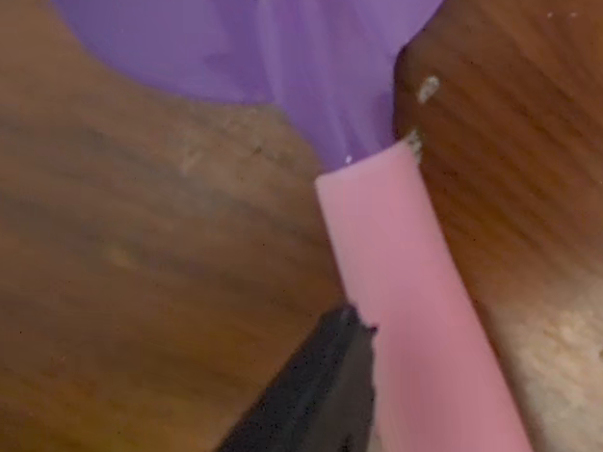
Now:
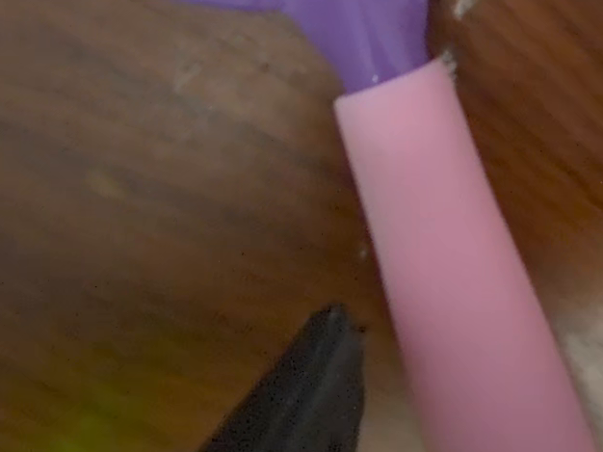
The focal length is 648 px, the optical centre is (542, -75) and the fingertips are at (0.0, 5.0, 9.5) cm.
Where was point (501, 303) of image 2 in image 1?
[462, 352]
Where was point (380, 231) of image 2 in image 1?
[354, 290]
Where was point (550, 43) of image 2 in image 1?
[502, 123]
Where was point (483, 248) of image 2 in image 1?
[445, 303]
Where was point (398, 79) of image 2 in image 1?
[370, 158]
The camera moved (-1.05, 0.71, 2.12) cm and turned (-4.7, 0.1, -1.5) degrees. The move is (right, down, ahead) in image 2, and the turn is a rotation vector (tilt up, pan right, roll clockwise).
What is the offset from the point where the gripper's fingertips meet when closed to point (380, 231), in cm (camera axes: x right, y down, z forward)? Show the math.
Match in image 1: (354, 290)
Lens distortion: small
Corrected for the turn = (354, 290) rotated by (4.7, -0.1, 1.5) degrees = (352, 218)
Disparity in x = 352 - 380 = -28 px
Pixels from centre = 352 - 542 = -190 px
Depth = (focal length * move right - pixels from centre * move ahead) / disparity = (648 * (-1.05) - (-190) * 2.12) / (-28) = (-680.4 - (-402.8)) / (-28) = -277.6 / (-28) = 9.9 cm
Right of the camera: about -2.5 cm
Down from the camera: about 4.4 cm
From the fingertips = (right, down, depth) - fingertips = (-2.5, 4.4, 9.9) - (0.0, 5.0, 9.5) = (-2.5, -0.6, 0.4) cm
Between the fingers? maybe
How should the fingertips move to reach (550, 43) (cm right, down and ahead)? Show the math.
Match in image 1: (502, 123)
Lens distortion: small
Corrected for the turn = (502, 123) rotated by (4.7, -0.1, 1.5) degrees = (497, 65)
Disparity in x = 497 - 550 = -53 px
Pixels from centre = 497 - 542 = -45 px
Depth = (focal length * move right - pixels from centre * move ahead) / disparity = (648 * (-1.05) - (-45) * 2.12) / (-53) = (-680.4 - (-95.4)) / (-53) = -585 / (-53) = 11.0 cm
Right of the camera = (x - centre x) * depth / focal length = (550 - 542) * 11.0 / 648 = 0.1 cm
Down from the camera = (y - centre y) * depth / focal length = (43 - (-75)) * 11.0 / 648 = 2.0 cm
From the fingertips = (right, down, depth) - fingertips = (0.1, 2.0, 11.0) - (0.0, 5.0, 9.5) = (0.1, -3.0, 1.5) cm
Between the fingers? no
